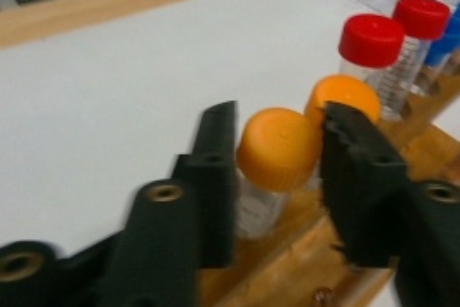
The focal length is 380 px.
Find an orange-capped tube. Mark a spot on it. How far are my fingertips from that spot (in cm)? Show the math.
Where the fingertips would meet: at (276, 146), depth ~ 11.4 cm
Orange-capped tube: at (278, 150), depth ~ 9.4 cm
Forward = object depth - fingertip depth = 9.4 - 11.4 = -2.0 cm
Right of the fingertips ~ -0.1 cm
Down from the fingertips ~ 0.0 cm
Total distance = sqrt(forward**2 + right**2 + down**2) = sqrt((-2.0)**2 + (-0.1)**2 + 0.0**2) = 2.0 cm
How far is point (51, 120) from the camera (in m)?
0.257
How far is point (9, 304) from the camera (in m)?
0.049
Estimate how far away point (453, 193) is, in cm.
6.8
